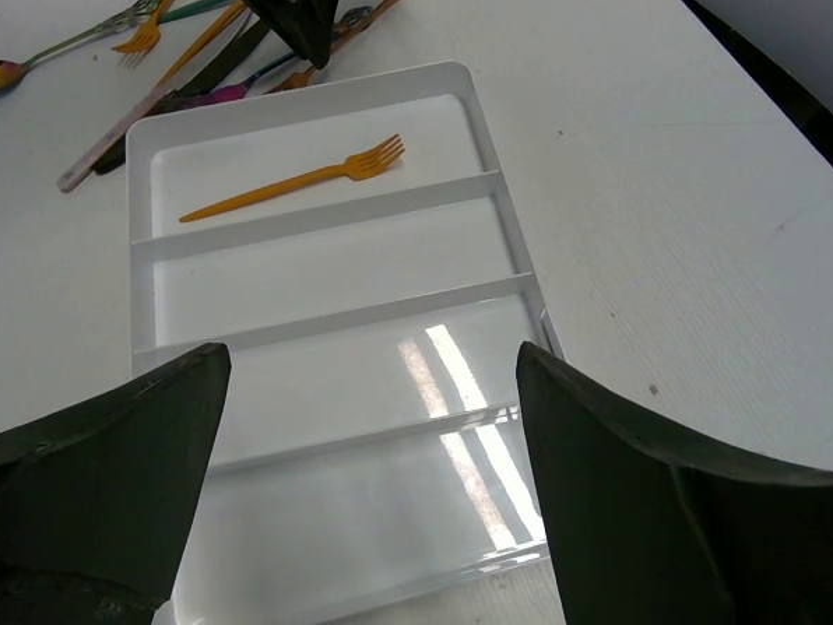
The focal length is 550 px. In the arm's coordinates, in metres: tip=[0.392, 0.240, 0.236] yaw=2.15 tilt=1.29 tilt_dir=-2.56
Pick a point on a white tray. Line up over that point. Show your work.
White tray: pixel (373, 306)
Going straight down, the gripper lands at: (392, 458)
Gap right in the picture ≈ -0.013 m
Gap up in the picture ≈ 0.097 m
Picture right, in the arm's axes = (cos(yaw), sin(yaw)) = (cos(2.15), sin(2.15)) = (-0.547, 0.837)
Picture up, in the arm's axes = (-sin(yaw), cos(yaw)) = (-0.837, -0.547)
Move = gap right · picture right + gap up · picture up = -0.013 · (-0.547, 0.837) + 0.097 · (-0.837, -0.547) = (-0.074, -0.064) m
Goal = tip + move = (0.392, 0.240) + (-0.074, -0.064) = (0.318, 0.176) m
Distance to move = √((-0.074)² + (-0.064)²) = 0.098 m
Lined up before moving (within 0.02 m)? 0.098 ≥ 0.02, so no
